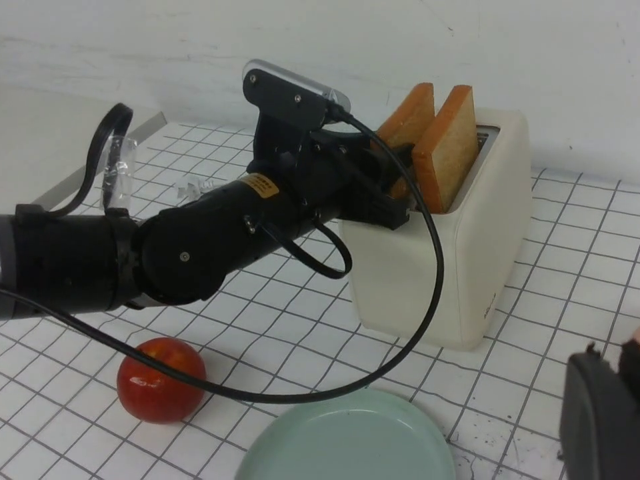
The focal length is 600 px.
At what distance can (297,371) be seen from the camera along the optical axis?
0.62m

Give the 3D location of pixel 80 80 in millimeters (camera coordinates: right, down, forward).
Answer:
(-495, -332, 1318)

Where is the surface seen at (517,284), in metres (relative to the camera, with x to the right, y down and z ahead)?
(0.213, 0.048, 0.638)

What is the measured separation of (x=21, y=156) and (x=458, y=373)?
953mm

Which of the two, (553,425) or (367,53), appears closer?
(553,425)

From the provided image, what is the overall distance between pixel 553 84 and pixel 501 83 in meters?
0.07

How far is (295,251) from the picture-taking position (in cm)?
44.1

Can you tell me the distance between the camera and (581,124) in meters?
0.72

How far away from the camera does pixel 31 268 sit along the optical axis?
13.66 inches

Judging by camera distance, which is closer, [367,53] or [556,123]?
[556,123]

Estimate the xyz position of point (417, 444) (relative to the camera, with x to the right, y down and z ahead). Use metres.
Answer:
(0.084, 0.177, 0.515)

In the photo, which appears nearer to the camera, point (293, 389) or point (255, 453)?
point (255, 453)

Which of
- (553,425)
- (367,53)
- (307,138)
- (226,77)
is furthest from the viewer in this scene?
(226,77)

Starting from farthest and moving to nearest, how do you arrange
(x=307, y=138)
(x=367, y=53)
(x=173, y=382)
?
1. (x=367, y=53)
2. (x=173, y=382)
3. (x=307, y=138)

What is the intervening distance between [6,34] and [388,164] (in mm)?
1199

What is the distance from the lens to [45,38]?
1288 mm

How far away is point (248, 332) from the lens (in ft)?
2.25

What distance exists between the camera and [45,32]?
1272 mm

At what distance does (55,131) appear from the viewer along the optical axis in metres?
1.22

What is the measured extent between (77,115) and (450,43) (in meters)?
0.82

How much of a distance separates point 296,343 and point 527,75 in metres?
0.42

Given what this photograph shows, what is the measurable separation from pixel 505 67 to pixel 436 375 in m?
0.40

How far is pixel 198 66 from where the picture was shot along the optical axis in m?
1.08
